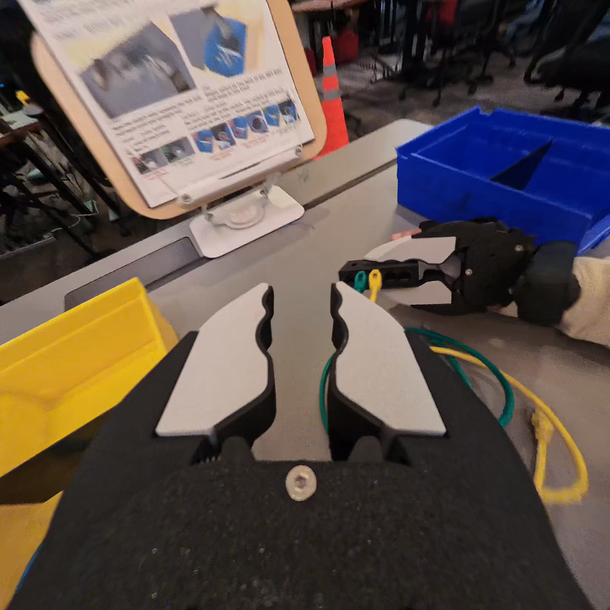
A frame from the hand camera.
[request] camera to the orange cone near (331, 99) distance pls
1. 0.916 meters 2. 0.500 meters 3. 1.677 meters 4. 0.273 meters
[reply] 3.
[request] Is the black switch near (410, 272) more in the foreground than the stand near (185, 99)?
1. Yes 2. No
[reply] 1.
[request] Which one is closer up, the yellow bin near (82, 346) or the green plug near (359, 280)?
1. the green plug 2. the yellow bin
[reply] 1.
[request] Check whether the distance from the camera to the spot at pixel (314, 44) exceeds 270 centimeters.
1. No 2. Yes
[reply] 2.
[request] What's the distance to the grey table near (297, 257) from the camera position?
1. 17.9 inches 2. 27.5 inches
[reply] 1.
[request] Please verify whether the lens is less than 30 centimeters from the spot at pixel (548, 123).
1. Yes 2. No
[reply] 2.
